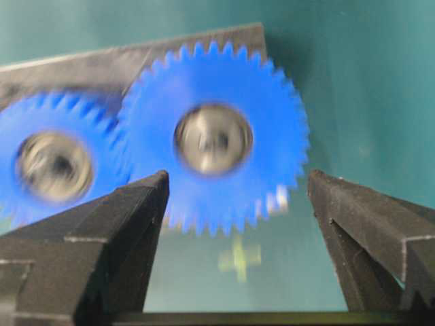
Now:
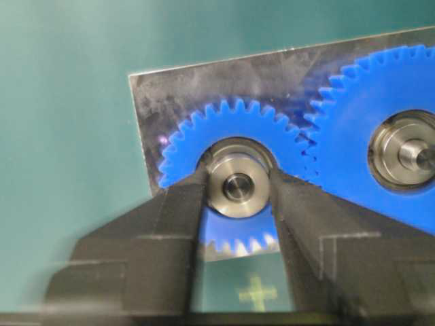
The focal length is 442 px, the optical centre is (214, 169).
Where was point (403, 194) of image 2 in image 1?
[209, 180]
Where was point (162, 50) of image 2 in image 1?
[13, 50]
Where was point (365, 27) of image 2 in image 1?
[204, 27]
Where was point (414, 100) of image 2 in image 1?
[211, 93]
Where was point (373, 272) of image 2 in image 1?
on the gripper
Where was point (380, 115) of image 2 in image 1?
[181, 108]
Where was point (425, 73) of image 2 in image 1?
[219, 68]
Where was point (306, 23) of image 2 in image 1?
[149, 24]
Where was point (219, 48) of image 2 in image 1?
[67, 48]
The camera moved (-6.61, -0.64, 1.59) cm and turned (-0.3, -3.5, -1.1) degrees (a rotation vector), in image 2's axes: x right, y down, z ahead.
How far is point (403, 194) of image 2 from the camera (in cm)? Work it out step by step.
In image 1: (209, 180)
Lens distortion: small
Corrected for the turn = (209, 180) rotated by (0.3, 3.5, 1.1) degrees = (236, 178)
Disparity in x = 236 - 403 = -167 px
Pixels from centre = 236 - 214 = 22 px
Depth = (focal length × move right - pixels from centre × move ahead) / disparity = (442 × (-6.61) - 22 × 1.59) / (-167) = (-2921.62 - 34.98) / (-167) = -2956.6 / (-167) = 17.7 cm
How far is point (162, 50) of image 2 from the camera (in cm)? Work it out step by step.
In image 1: (13, 50)
Lens distortion: small
Corrected for the turn = (13, 50) rotated by (0.3, 3.5, 1.1) degrees = (47, 47)
Disparity in x = 47 - 162 = -115 px
Pixels from centre = 47 - 214 = -167 px
Depth = (focal length × move right - pixels from centre × move ahead) / disparity = (442 × (-6.61) - (-167) × 1.59) / (-115) = (-2921.62 - (-265.53)) / (-115) = -2656.09 / (-115) = 23.1 cm
